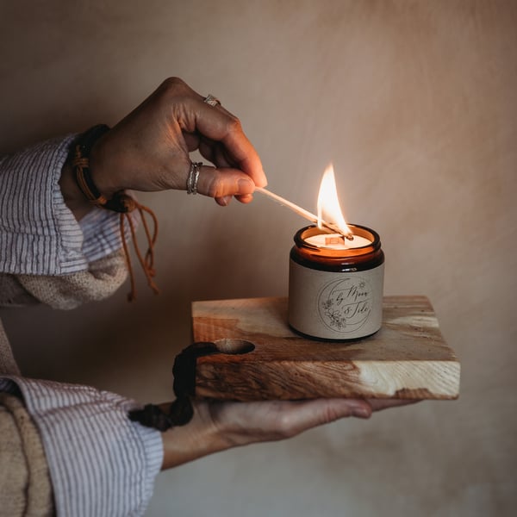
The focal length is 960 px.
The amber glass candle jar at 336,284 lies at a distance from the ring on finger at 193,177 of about 140 millimetres.
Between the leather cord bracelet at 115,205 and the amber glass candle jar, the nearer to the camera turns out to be the amber glass candle jar.
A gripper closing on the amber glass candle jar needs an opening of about 66 millimetres.
